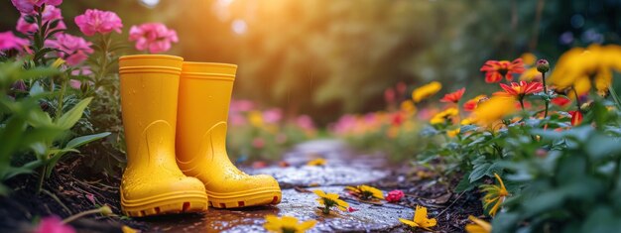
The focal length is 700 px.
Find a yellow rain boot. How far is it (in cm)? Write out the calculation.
Pixel: (153, 140)
Opposite edges: (145, 55), (163, 213)
Apparent size = √((163 - 145)² + (213 - 55)²) = 159 px
Real size ≈ 23.7 cm
Depth = focal length × real size / apparent size = 700 × 23.7 / 159 = 104.3 cm
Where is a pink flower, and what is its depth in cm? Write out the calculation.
Pixel: (47, 18)
Opposite edges: (16, 28), (62, 15)
Apparent size = √((62 - 16)² + (28 - 15)²) = 48 px
Real size ≈ 7.3 cm
Depth = focal length × real size / apparent size = 700 × 7.3 / 48 = 106.5 cm
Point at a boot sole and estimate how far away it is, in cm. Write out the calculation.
Pixel: (166, 204)
Opposite edges: (122, 208), (206, 200)
Apparent size = √((206 - 122)² + (208 - 200)²) = 84 px
Real size ≈ 11.4 cm
Depth = focal length × real size / apparent size = 700 × 11.4 / 84 = 95.0 cm
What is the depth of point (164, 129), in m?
1.056
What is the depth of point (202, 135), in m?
1.107
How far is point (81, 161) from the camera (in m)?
1.100
